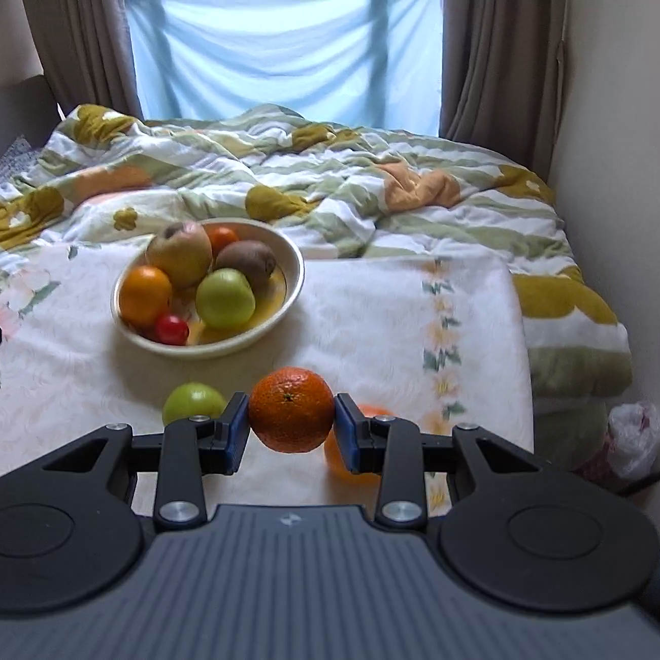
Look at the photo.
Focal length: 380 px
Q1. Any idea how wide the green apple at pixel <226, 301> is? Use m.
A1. Approx. 0.052 m

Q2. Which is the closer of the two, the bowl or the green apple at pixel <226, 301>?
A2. The green apple

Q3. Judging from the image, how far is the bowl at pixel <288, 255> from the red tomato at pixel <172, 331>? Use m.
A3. Approx. 0.144 m

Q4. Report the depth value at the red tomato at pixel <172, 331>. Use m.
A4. Approx. 0.324 m

